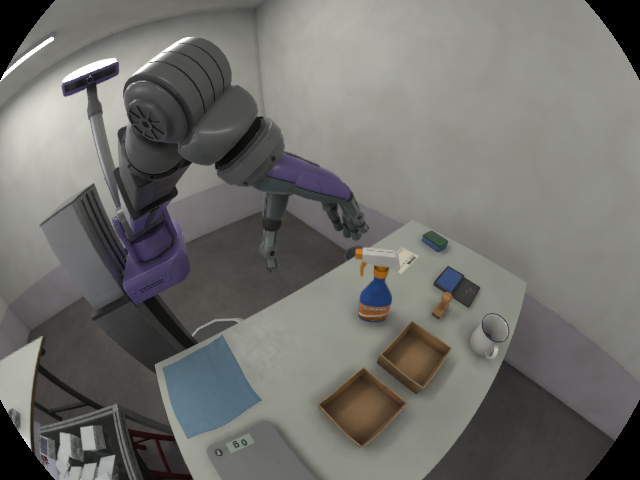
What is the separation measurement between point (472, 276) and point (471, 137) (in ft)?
2.164

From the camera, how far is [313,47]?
121.5 cm

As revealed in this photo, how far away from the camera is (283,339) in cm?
50.7

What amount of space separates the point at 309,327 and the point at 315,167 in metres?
0.453

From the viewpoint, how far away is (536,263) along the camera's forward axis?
26.64 inches

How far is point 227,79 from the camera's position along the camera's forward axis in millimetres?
116

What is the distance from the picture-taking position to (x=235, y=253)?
2.108 meters

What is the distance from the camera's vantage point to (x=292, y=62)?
1.473 metres

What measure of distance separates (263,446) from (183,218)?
8.278ft

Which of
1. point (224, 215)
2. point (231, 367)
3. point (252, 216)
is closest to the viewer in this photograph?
point (231, 367)

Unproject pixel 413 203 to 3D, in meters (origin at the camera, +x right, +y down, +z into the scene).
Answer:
(0.577, -0.225, 1.232)

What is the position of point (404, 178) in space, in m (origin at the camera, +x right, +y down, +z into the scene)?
(0.515, -0.375, 1.210)

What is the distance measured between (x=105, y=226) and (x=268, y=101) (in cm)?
223.4

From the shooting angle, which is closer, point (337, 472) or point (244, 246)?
point (337, 472)

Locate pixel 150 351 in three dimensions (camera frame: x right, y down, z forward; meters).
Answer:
(-0.634, 0.417, 0.553)

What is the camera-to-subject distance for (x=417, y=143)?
103.0cm

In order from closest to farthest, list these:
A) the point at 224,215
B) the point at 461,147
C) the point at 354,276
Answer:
the point at 354,276
the point at 461,147
the point at 224,215

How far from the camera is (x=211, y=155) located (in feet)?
0.417

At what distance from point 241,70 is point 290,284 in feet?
7.762

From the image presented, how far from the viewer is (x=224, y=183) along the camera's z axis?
92.31 inches

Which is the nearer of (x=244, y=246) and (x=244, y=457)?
(x=244, y=457)

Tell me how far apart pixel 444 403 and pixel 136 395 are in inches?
70.63

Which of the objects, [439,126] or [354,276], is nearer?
[354,276]
